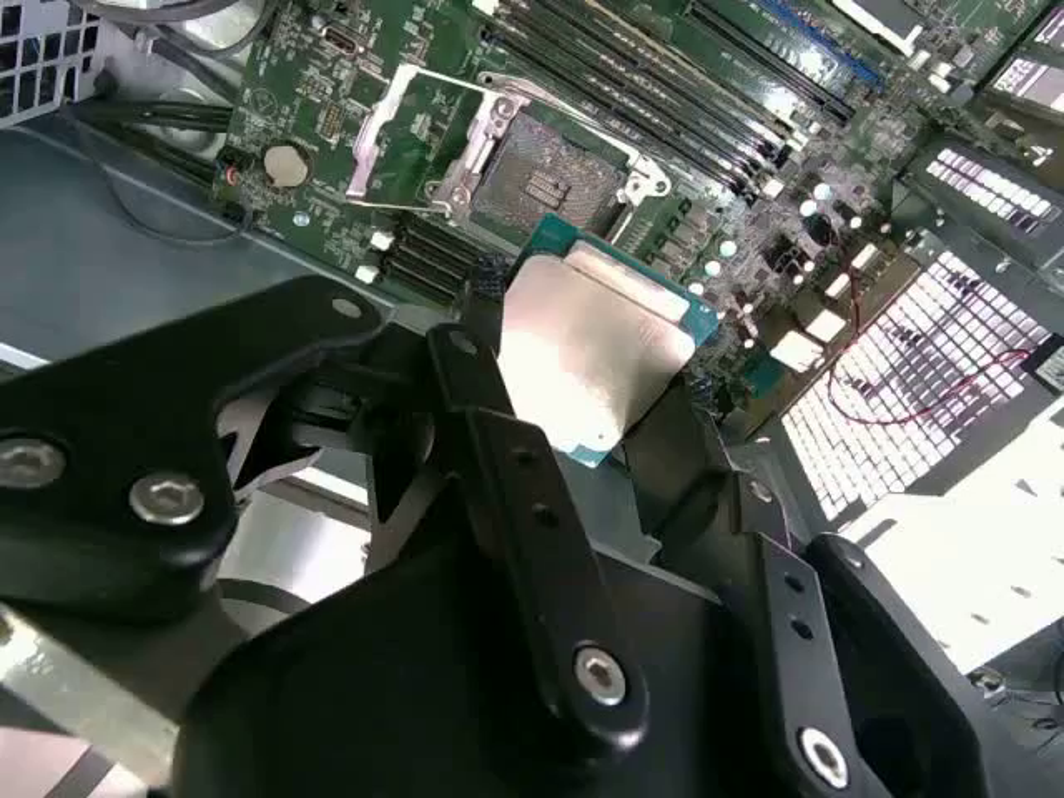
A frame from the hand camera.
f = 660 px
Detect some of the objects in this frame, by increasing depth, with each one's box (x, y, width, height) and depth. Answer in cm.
1. black memory slot: [494, 17, 256, 176]; 27.9 cm
2. black memory slot: [688, 0, 167, 125]; 28.1 cm
3. black memory slot: [535, 0, 246, 158]; 29.0 cm
4. green computer motherboard: [214, 0, 830, 429]; 30.2 cm

